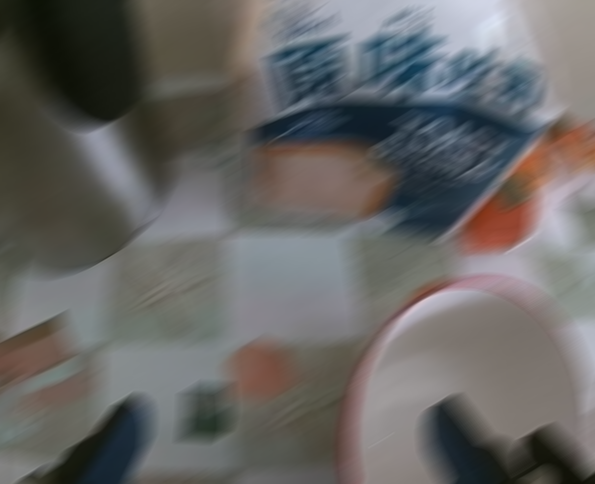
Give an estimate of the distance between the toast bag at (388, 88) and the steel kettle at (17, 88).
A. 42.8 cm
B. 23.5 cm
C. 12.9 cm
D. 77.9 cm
C. 12.9 cm
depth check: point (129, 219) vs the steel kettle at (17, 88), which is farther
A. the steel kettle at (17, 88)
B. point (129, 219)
B. point (129, 219)
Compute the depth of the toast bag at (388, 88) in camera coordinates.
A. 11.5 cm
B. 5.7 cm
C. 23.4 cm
A. 11.5 cm
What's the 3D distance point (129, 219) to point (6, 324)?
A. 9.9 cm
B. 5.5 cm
A. 9.9 cm
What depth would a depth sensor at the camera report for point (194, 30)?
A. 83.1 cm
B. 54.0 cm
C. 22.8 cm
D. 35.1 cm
C. 22.8 cm
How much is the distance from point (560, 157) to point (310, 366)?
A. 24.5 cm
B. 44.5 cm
A. 24.5 cm
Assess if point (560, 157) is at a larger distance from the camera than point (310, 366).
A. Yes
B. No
A. Yes
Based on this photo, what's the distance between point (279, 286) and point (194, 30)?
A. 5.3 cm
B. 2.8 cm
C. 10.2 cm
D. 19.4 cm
D. 19.4 cm
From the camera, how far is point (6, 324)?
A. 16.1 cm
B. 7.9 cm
A. 16.1 cm
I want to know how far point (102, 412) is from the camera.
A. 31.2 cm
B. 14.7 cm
B. 14.7 cm
